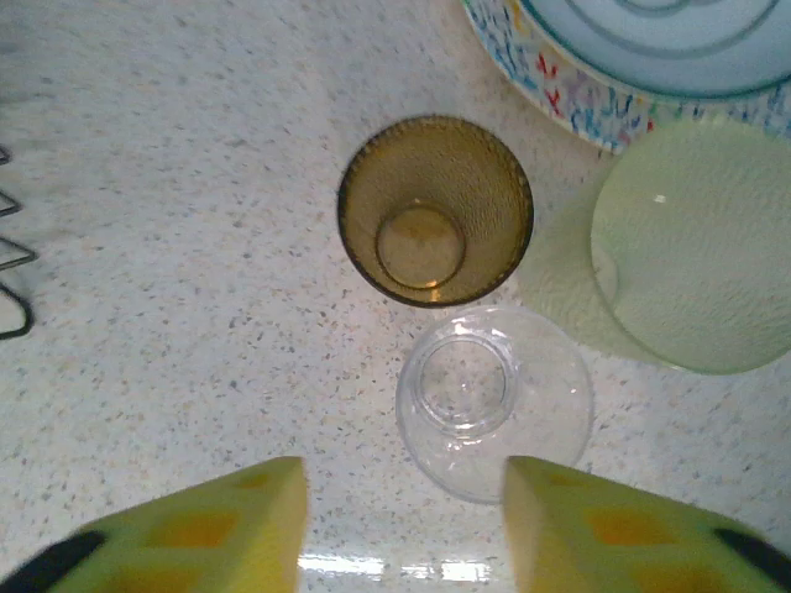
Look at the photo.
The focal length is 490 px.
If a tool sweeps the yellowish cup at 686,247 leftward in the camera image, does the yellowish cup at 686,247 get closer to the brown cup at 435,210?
yes

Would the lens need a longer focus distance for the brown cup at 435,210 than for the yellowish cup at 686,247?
yes

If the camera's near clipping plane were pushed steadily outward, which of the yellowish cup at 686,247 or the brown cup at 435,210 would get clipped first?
the yellowish cup

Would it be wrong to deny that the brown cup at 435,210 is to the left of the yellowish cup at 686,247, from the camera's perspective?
yes

